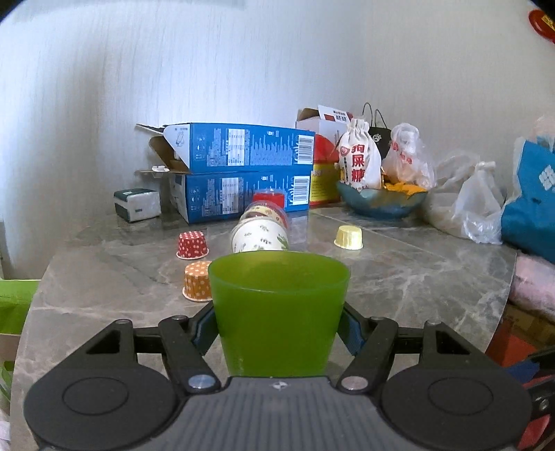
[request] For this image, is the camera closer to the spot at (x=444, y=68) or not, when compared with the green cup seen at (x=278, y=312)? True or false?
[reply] false
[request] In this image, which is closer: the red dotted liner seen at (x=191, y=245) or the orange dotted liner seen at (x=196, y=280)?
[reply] orange dotted liner
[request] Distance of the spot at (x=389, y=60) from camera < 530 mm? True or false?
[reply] false
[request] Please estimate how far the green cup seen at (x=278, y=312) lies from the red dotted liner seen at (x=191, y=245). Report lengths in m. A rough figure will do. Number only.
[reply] 0.28
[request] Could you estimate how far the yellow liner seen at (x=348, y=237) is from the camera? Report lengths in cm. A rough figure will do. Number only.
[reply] 40
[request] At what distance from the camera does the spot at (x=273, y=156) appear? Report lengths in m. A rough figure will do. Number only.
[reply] 0.55
